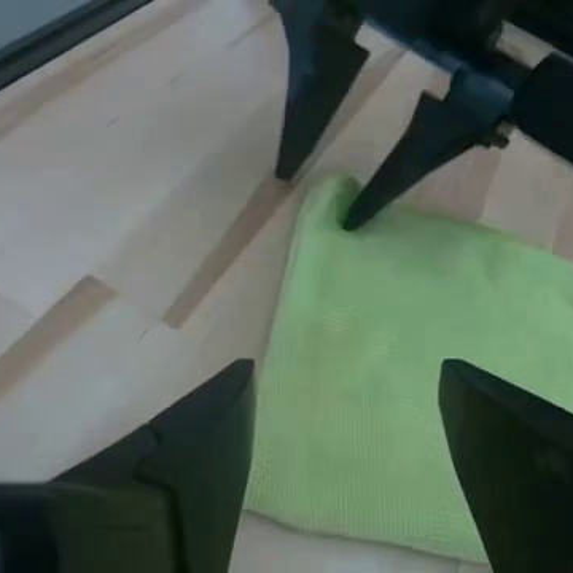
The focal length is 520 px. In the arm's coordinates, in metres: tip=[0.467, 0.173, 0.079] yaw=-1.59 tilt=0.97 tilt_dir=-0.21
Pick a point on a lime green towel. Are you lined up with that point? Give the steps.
Lime green towel: at (419, 292)
Where the gripper would land, going straight down: (262, 478)
Gap right in the picture ~ 0.071 m
Gap up in the picture ~ 0.089 m
Picture right, in the arm's axes = (cos(yaw), sin(yaw)) = (cos(-1.59), sin(-1.59)) = (-0.019, -1.000)
Picture up, in the arm's axes = (-sin(yaw), cos(yaw)) = (1.000, -0.019)
Move = gap right * picture right + gap up * picture up = 0.071 * (-0.019, -1.000) + 0.089 * (1.000, -0.019) = (0.088, -0.073) m
Target = tip + move = (0.467, 0.173) + (0.088, -0.073) = (0.555, 0.100) m
Distance to move = sqrt(0.088**2 + (-0.073)**2) = 0.114 m
Lined up (within 0.02 m)? 0.114 >= 0.02, so no
